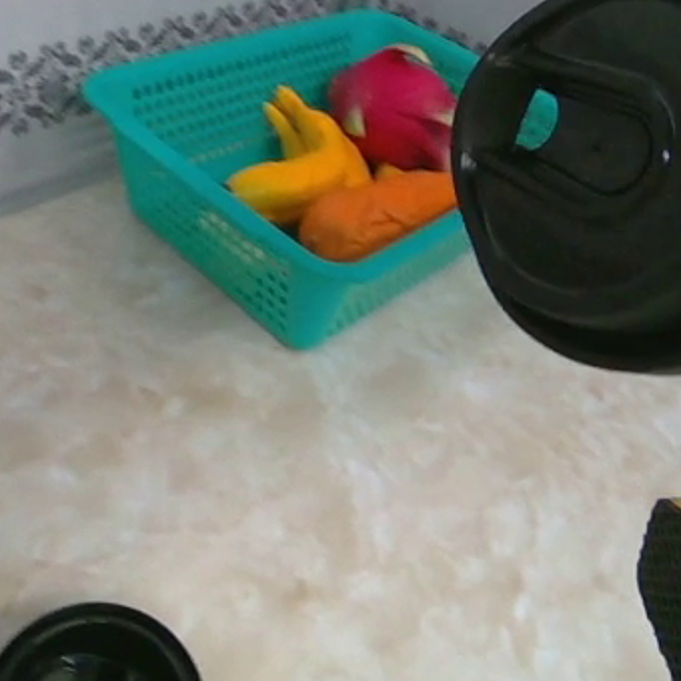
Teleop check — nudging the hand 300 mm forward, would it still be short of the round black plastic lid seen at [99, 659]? No
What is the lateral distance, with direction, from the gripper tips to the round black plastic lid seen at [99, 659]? Estimate: 65 mm to the left.
